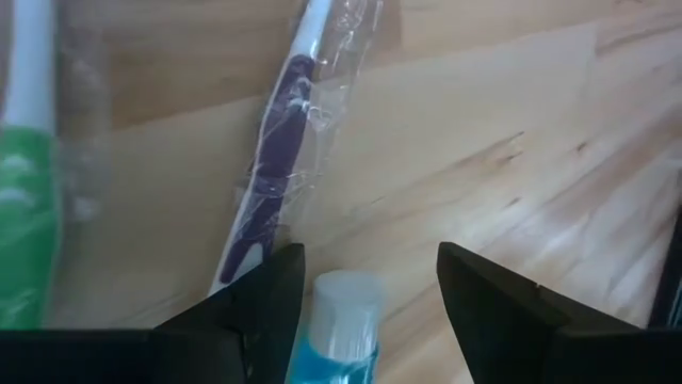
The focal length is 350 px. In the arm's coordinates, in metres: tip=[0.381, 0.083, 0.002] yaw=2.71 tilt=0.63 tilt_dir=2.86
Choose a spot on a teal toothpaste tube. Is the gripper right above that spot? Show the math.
Teal toothpaste tube: pixel (343, 324)
Spot straight below the gripper: (355, 244)
Gap right in the picture ≈ -0.015 m
Gap up in the picture ≈ -0.017 m
Picture right, in the arm's axes = (cos(yaw), sin(yaw)) = (cos(2.71), sin(2.71)) = (-0.908, 0.418)
Picture up, in the arm's axes = (-sin(yaw), cos(yaw)) = (-0.418, -0.908)
Move = gap right × picture right + gap up × picture up = -0.015 × (-0.908, 0.418) + (-0.017) × (-0.418, -0.908) = (0.021, 0.009) m
New position = tip + move = (0.381, 0.083) + (0.021, 0.009) = (0.402, 0.092) m
Length of the move = √(0.021² + 0.009²) = 0.023 m
Lined up (within 0.02 m)? 0.023 ≥ 0.02, so no
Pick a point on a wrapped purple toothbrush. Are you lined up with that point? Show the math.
Wrapped purple toothbrush: pixel (269, 186)
Spot straight below the gripper: (355, 244)
Gap right in the picture ≈ -0.031 m
Gap up in the picture ≈ 0.026 m
Picture right, in the arm's axes = (cos(yaw), sin(yaw)) = (cos(2.71), sin(2.71)) = (-0.908, 0.418)
Picture up, in the arm's axes = (-sin(yaw), cos(yaw)) = (-0.418, -0.908)
Move = gap right × picture right + gap up × picture up = -0.031 × (-0.908, 0.418) + 0.026 × (-0.418, -0.908) = (0.017, -0.037) m
New position = tip + move = (0.381, 0.083) + (0.017, -0.037) = (0.398, 0.046) m
Length of the move = √(0.017² + (-0.037)²) = 0.041 m
Lined up (within 0.02 m)? 0.041 ≥ 0.02, so no
